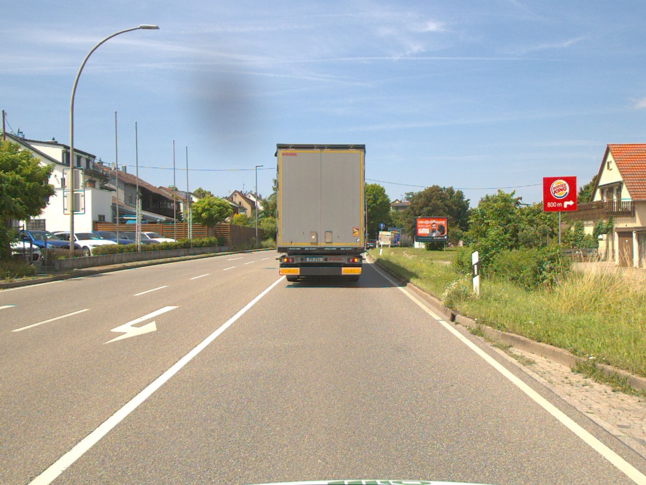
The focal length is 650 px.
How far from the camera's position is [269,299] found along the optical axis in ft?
50.8

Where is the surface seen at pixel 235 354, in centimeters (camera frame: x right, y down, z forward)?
(-112, 136, 840)

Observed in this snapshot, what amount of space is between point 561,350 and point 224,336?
487 centimetres

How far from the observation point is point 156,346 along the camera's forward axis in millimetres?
9051

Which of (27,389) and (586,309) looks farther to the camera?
(586,309)

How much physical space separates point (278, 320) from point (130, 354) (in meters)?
3.80

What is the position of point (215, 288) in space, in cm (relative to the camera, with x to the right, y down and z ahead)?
(-298, 123, 1824)

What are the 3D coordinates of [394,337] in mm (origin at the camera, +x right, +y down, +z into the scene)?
(1085, 1374, 9853)

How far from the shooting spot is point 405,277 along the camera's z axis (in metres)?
20.9

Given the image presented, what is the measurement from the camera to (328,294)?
1673 centimetres

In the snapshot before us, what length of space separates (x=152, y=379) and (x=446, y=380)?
3.16 meters

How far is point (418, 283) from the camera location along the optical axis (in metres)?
18.1

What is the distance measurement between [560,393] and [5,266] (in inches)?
753

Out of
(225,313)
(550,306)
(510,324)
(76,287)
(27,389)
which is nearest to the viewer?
(27,389)

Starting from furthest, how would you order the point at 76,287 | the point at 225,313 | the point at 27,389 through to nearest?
the point at 76,287, the point at 225,313, the point at 27,389

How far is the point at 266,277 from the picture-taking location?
22994 millimetres

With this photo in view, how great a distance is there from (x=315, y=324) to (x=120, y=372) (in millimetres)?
4389

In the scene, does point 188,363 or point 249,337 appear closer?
point 188,363

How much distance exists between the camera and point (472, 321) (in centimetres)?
1089

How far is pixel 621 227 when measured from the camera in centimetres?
4281

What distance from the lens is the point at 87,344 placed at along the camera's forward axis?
30.0ft

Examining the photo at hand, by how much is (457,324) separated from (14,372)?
7004 millimetres

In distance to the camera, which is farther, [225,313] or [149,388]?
[225,313]
